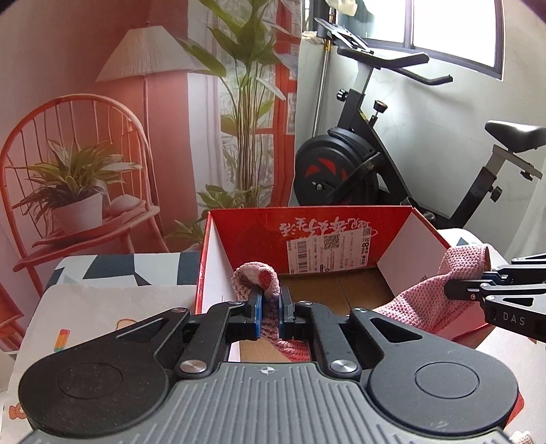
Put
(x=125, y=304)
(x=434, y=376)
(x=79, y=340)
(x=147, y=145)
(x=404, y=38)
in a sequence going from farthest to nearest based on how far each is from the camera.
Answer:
(x=404, y=38)
(x=147, y=145)
(x=125, y=304)
(x=79, y=340)
(x=434, y=376)

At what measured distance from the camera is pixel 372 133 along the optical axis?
88.0 centimetres

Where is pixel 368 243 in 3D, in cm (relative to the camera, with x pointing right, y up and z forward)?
(15.7, -2.0, 37.6)

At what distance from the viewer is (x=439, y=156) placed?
90.7 centimetres

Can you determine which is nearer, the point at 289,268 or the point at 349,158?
the point at 289,268

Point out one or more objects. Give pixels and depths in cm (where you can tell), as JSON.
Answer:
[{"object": "black exercise bike", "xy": [358, 164], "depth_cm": 96.0}, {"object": "open red cardboard box", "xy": [307, 222], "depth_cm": 34.6}, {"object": "patterned white cloth", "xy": [102, 307], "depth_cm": 32.9}, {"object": "pink knitted cloth", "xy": [416, 301]}]

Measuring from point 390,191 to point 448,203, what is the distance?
0.334m

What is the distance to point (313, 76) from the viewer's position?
45.90 inches

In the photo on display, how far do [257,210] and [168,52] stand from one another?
471 millimetres

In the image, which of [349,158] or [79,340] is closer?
[79,340]

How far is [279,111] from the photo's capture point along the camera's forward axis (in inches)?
29.79

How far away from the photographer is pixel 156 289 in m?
0.374

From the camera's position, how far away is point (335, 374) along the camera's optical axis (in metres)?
0.056

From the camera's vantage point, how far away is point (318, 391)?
0.050 m

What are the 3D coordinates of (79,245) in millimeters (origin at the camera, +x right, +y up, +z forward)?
(-492, -38, 534)

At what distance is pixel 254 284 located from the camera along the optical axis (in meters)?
0.144

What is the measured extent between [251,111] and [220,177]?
21.9 centimetres

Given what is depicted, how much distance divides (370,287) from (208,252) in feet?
0.864
